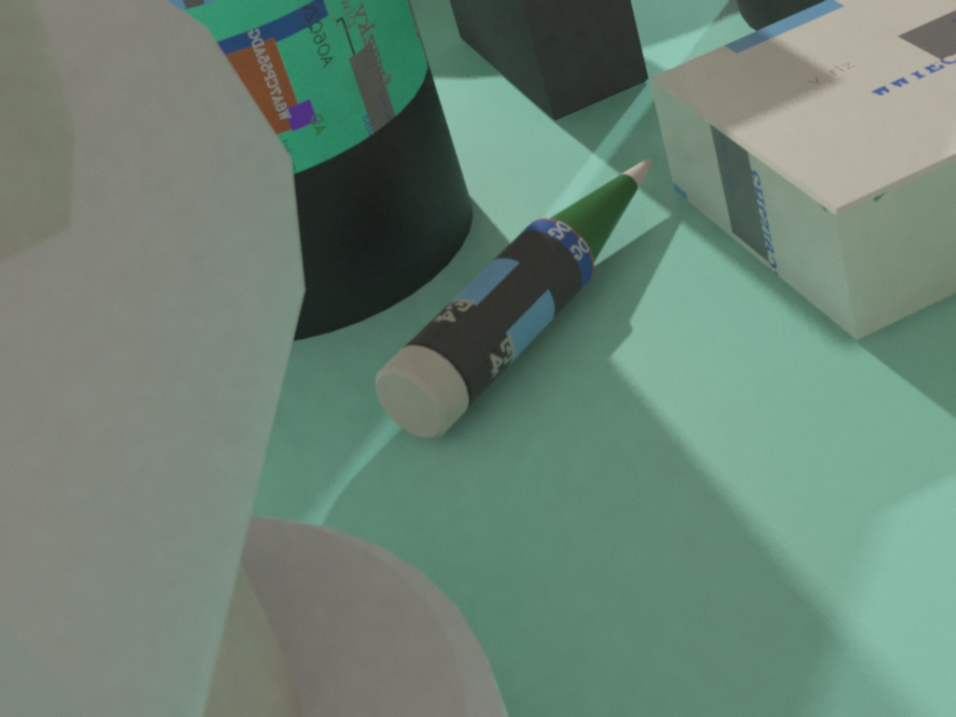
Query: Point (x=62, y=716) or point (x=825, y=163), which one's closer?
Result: point (x=62, y=716)
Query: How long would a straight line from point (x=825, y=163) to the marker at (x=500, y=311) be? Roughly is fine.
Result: approximately 3 in
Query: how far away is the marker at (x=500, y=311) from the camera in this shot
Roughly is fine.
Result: approximately 13 in
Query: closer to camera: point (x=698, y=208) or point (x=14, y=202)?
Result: point (x=14, y=202)
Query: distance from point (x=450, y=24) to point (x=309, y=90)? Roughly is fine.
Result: approximately 6 in
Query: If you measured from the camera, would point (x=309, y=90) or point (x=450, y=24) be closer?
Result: point (x=309, y=90)
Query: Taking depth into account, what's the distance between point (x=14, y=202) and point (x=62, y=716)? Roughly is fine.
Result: approximately 2 in
